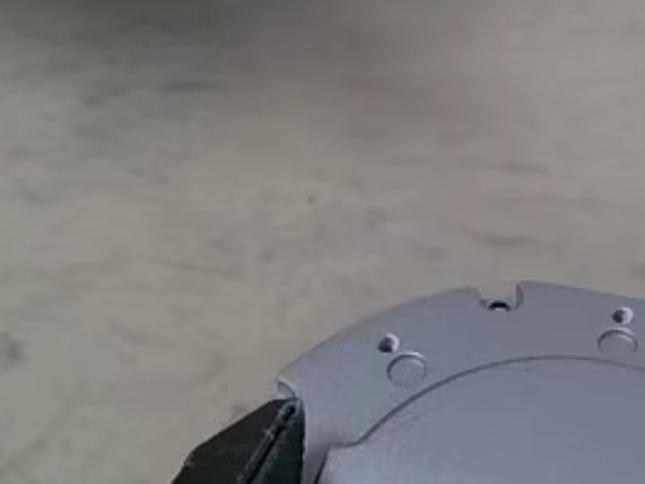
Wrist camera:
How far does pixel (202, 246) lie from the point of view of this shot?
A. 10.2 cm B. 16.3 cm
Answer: B. 16.3 cm
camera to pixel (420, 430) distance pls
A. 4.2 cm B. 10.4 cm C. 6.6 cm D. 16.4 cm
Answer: B. 10.4 cm
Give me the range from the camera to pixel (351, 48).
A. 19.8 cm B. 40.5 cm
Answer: A. 19.8 cm
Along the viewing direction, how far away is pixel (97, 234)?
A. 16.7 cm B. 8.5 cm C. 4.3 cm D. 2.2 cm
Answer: A. 16.7 cm
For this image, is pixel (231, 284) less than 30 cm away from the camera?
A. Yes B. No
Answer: A. Yes
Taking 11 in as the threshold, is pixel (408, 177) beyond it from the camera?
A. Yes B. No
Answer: B. No
